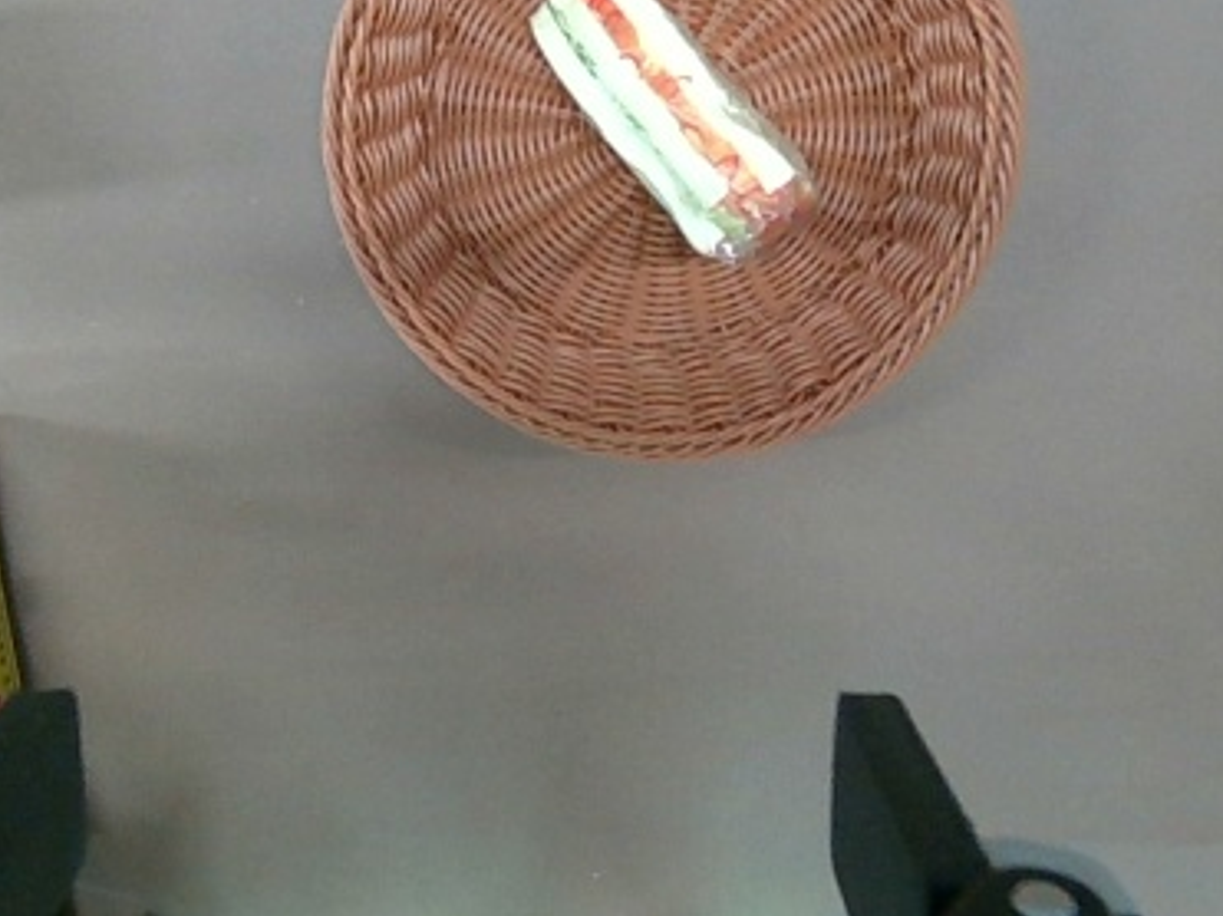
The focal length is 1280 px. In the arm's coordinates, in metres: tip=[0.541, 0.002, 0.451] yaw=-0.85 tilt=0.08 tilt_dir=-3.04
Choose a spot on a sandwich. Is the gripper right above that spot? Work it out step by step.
Sandwich: pixel (670, 107)
Spot straight below the gripper: (575, 197)
Error right in the image ≈ 0.039 m
Error up in the image ≈ 0.048 m
Image right, in the arm's axes = (cos(yaw), sin(yaw)) = (cos(-0.85), sin(-0.85)) = (0.660, -0.751)
Image up, in the arm's axes = (-sin(yaw), cos(yaw)) = (0.751, 0.660)
Move = error right × image right + error up × image up = 0.039 × (0.660, -0.751) + 0.048 × (0.751, 0.660) = (0.062, 0.002) m
Target = tip + move = (0.541, 0.002) + (0.062, 0.002) = (0.603, 0.004) m
Length of the move = √(0.062² + 0.002²) = 0.062 m
Lined up (within 0.02 m)? 0.062 ≥ 0.02, so no
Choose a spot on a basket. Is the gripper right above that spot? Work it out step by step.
Basket: pixel (456, 255)
Spot straight below the gripper: (575, 197)
Error right in the image ≈ -0.055 m
Error up in the image ≈ -0.026 m
Image right, in the arm's axes = (cos(yaw), sin(yaw)) = (cos(-0.85), sin(-0.85)) = (0.660, -0.751)
Image up, in the arm's axes = (-sin(yaw), cos(yaw)) = (0.751, 0.660)
Move = error right × image right + error up × image up = -0.055 × (0.660, -0.751) + (-0.026) × (0.751, 0.660) = (-0.056, 0.024) m
Target = tip + move = (0.541, 0.002) + (-0.056, 0.024) = (0.485, 0.026) m
Length of the move = √((-0.056)² + 0.024²) = 0.061 m
Lined up (within 0.02 m)? 0.061 ≥ 0.02, so no
